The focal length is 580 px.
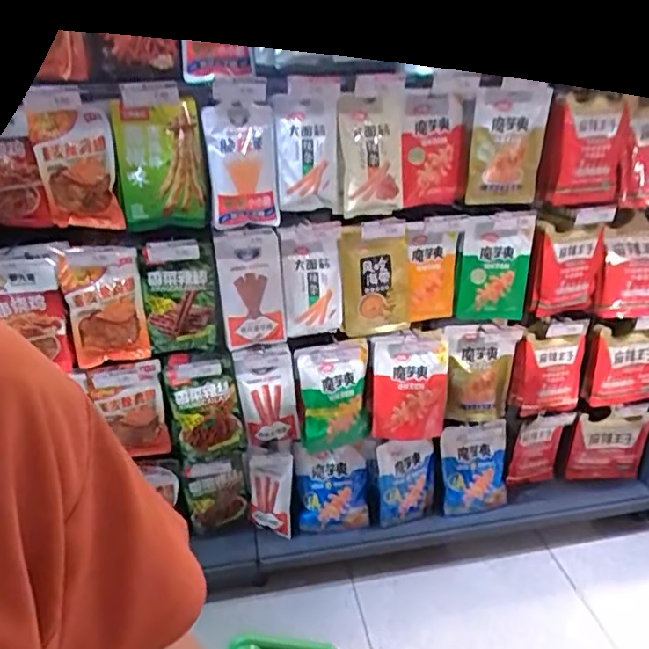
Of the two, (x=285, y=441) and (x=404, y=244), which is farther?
(x=285, y=441)

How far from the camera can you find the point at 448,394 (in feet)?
5.33

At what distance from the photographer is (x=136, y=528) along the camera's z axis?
0.30 meters

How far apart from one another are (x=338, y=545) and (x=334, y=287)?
731 millimetres

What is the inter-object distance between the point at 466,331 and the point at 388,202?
0.46m

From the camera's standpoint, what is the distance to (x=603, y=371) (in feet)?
5.45

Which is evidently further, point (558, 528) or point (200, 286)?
point (558, 528)

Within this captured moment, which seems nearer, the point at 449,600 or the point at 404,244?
the point at 404,244

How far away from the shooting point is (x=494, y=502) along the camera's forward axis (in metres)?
1.69

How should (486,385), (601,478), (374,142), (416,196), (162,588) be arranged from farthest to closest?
(601,478), (486,385), (416,196), (374,142), (162,588)

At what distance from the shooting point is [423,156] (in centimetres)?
139.1

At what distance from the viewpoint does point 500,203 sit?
1.48 m

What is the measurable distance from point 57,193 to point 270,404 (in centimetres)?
68.9

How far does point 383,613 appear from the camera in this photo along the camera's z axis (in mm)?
1552

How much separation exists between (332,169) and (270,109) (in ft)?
0.62

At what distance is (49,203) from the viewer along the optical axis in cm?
126.7

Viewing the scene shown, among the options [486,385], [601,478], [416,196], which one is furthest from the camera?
[601,478]

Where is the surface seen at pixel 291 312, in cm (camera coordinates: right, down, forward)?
(-8.0, -2.9, 141.1)

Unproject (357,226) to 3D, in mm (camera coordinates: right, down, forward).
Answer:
(74, -219, 1306)

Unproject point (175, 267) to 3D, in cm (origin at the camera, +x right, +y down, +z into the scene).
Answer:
(-33.8, -12.9, 132.6)

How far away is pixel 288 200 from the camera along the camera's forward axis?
1297 mm

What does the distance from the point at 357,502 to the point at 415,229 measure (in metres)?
0.78

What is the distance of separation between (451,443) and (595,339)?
48.8cm
